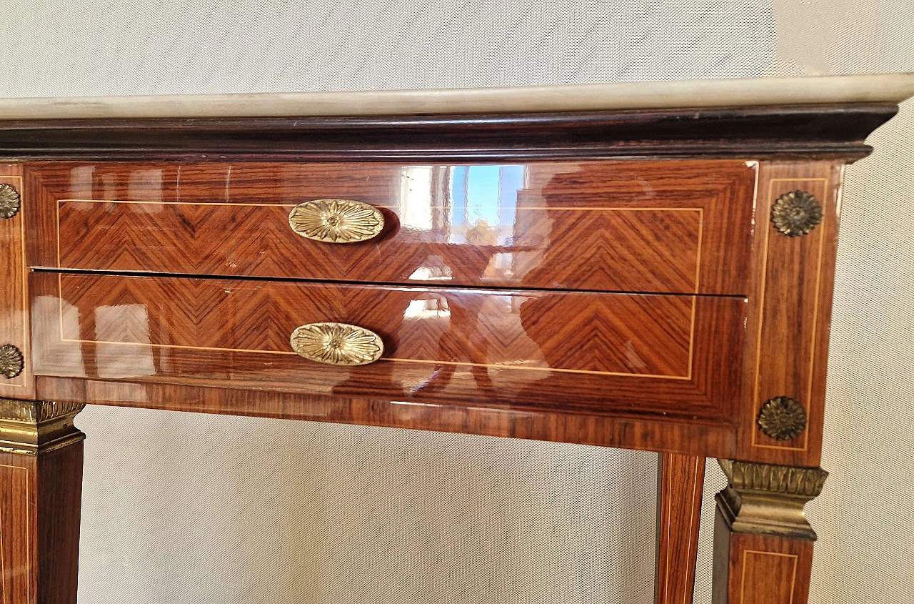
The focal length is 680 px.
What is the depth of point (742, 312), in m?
0.358
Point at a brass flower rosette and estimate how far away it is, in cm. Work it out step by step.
Location: (336, 221)
Edge pixels: (289, 219), (383, 222)
Apparent size = √((383 - 289)² + (222 - 219)²) = 94 px
Real size ≈ 5.4 cm
Depth = focal length · real size / apparent size = 680 · 5.4 / 94 = 39.1 cm
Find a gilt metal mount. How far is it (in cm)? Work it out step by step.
Location: (769, 498)
Edge pixels: (717, 493), (815, 498)
Apparent size = √((815 - 717)² + (498 - 493)²) = 98 px
Real size ≈ 5.1 cm
Depth = focal length · real size / apparent size = 680 · 5.1 / 98 = 35.4 cm
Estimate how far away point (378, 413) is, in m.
0.406
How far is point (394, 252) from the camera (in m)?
0.395
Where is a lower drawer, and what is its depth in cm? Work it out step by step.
Location: (410, 338)
Edge pixels: (36, 322), (738, 359)
Apparent size = √((738 - 36)² + (359 - 322)²) = 703 px
Real size ≈ 40.8 cm
Depth = focal length · real size / apparent size = 680 · 40.8 / 703 = 39.5 cm
